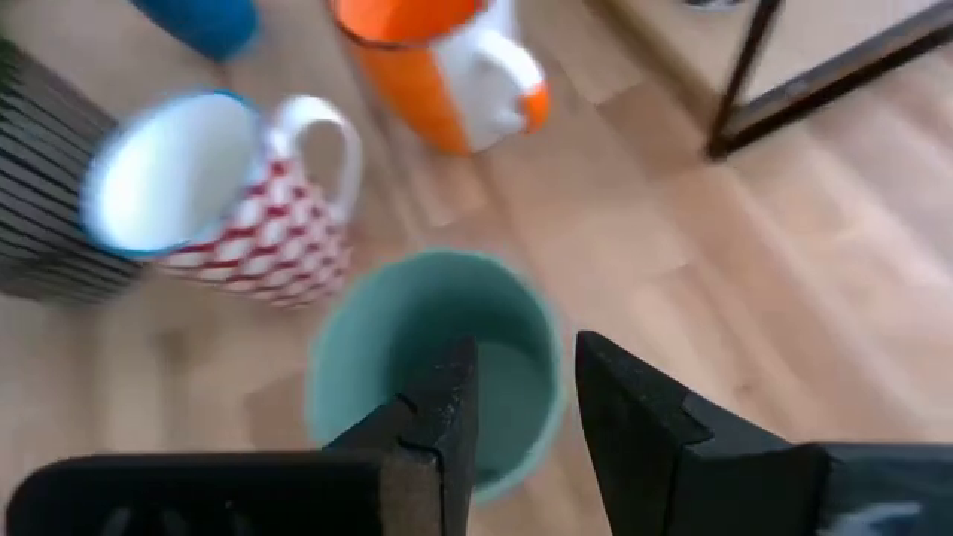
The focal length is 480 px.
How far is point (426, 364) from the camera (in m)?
0.243
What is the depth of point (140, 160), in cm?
22.5
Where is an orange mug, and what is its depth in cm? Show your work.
Pixel: (454, 75)
Opposite edges: (368, 77), (544, 77)
Apparent size = 544 - 368 = 176 px
Physical size ≈ 8.7 cm
Depth = focal length * physical size / apparent size = 480 * 8.7 / 176 = 23.7 cm
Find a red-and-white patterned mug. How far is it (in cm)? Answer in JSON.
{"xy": [203, 203], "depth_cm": 24.5}
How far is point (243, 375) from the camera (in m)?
0.281
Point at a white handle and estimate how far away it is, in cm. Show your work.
Pixel: (501, 51)
Opposite edges: (502, 34), (531, 132)
Apparent size = sqrt((531 - 502)^2 + (132 - 34)^2) = 102 px
Physical size ≈ 4.6 cm
Depth = focal length * physical size / apparent size = 480 * 4.6 / 102 = 21.6 cm
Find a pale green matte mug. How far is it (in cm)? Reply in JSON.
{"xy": [444, 297], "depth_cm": 20.2}
